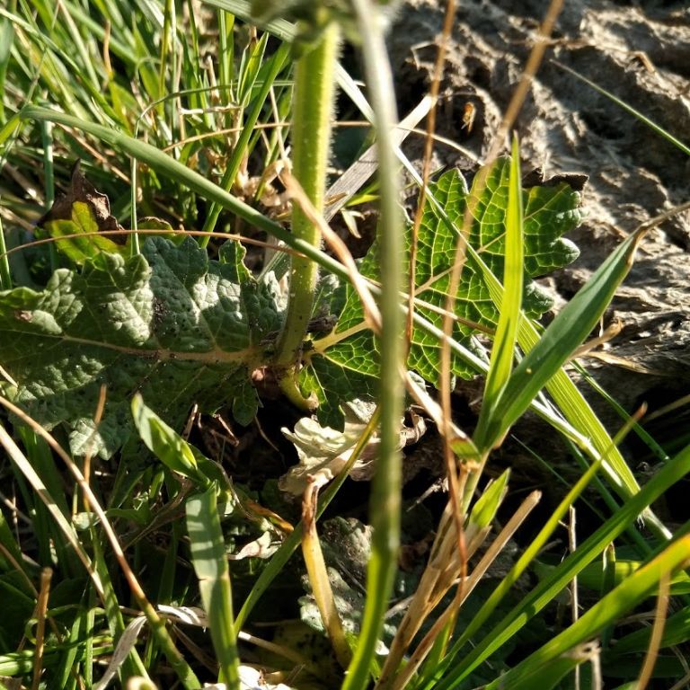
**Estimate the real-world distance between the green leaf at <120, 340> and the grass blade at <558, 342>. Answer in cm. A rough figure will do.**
11 cm

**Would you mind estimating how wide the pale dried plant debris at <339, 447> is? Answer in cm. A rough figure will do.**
2 cm

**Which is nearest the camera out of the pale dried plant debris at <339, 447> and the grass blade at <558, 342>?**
the grass blade

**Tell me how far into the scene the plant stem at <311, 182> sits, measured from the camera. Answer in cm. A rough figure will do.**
30 cm

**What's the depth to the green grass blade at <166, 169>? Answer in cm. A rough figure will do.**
31 cm

